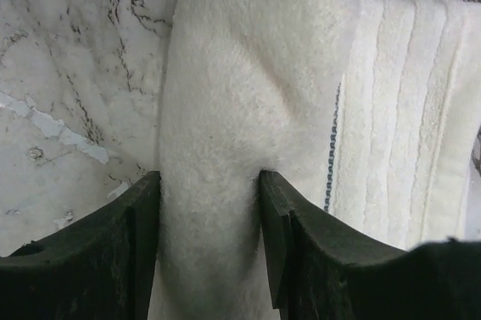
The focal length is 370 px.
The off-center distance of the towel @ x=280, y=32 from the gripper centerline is 2.5 cm right.
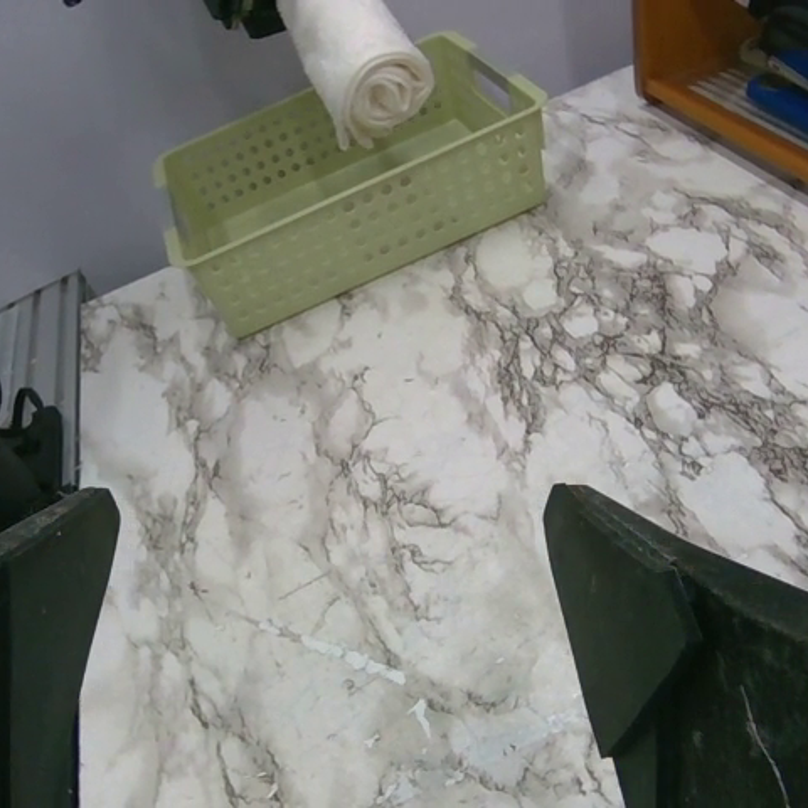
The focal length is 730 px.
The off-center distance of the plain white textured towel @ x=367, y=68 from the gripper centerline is 1.3 cm right.
